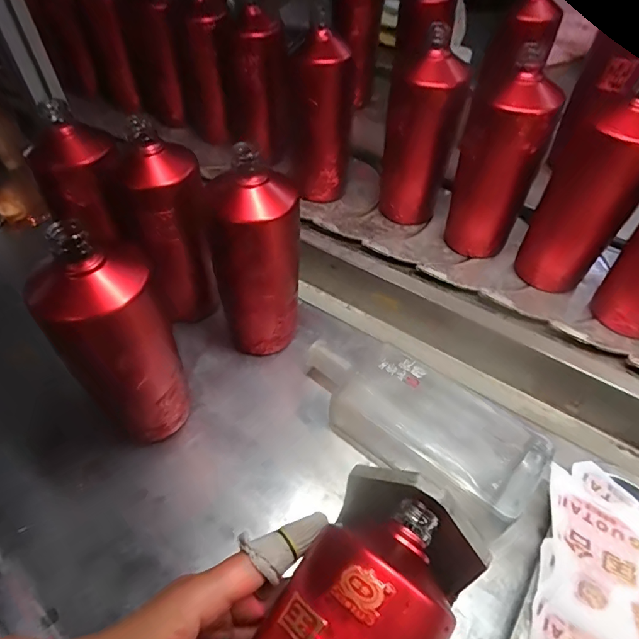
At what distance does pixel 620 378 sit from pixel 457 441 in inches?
7.76

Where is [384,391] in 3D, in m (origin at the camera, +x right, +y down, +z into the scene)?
(0.058, 0.065, 0.398)

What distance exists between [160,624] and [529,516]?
296mm

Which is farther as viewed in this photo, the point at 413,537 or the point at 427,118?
the point at 427,118

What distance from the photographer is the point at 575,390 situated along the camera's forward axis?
45.3cm

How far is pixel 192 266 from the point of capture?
468 millimetres

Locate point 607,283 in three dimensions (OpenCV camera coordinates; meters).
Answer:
(0.299, -0.037, 0.474)

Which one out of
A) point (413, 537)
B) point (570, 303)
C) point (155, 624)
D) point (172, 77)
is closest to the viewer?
point (155, 624)

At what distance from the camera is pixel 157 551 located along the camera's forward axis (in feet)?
1.136

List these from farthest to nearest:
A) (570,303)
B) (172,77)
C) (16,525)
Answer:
(172,77), (570,303), (16,525)

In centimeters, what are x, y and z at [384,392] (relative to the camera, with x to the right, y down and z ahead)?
(5.8, 6.6, 39.8)

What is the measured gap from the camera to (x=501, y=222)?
534 mm

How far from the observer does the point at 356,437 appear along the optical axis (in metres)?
0.421

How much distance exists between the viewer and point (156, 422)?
0.378 m

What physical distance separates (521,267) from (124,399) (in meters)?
0.450

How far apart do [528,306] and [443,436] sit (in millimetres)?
211

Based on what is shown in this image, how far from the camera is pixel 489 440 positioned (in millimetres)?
373

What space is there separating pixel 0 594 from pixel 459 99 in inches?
24.81

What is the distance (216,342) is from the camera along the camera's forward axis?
497 millimetres

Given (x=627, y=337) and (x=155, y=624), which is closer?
(x=155, y=624)

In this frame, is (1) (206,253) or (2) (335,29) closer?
(1) (206,253)

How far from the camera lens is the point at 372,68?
0.828 m

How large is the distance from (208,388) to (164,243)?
154mm
